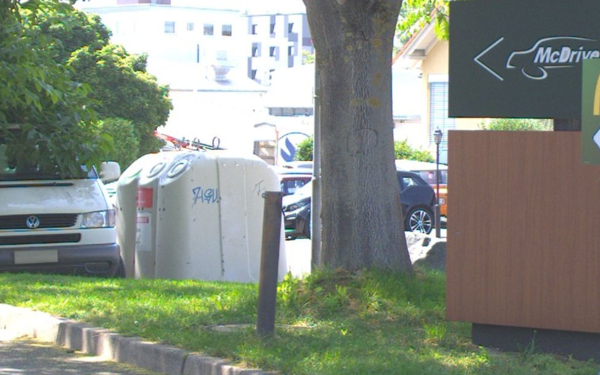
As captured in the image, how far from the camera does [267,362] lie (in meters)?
11.0

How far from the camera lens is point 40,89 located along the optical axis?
63.7ft

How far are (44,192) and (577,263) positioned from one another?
30.1 feet

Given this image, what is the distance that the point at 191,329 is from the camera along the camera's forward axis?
1251 centimetres

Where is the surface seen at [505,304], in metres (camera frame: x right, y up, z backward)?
(1.16, -0.66, -11.86)

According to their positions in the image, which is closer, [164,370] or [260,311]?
[164,370]

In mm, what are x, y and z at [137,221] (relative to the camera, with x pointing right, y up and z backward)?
(-1773, -369, -23022)

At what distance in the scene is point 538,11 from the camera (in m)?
11.7

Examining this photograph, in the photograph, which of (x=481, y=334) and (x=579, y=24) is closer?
(x=579, y=24)

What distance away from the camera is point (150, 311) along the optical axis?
13638 millimetres

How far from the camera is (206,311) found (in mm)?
13533

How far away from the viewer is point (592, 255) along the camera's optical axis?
11.5m

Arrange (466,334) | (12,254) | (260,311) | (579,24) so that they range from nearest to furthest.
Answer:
(579,24) < (466,334) < (260,311) < (12,254)

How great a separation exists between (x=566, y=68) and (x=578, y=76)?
3.4 inches

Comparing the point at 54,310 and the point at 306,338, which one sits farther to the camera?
the point at 54,310

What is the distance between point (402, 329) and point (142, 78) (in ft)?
166

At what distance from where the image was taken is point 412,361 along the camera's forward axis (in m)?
10.6

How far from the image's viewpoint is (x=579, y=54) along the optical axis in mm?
11482

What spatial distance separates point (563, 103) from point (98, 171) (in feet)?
31.4

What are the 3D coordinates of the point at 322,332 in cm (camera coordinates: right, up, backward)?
(13, -83, -1214)

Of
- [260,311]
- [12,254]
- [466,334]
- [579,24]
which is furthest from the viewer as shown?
[12,254]

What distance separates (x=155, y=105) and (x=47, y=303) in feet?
162

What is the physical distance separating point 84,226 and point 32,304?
5467 millimetres
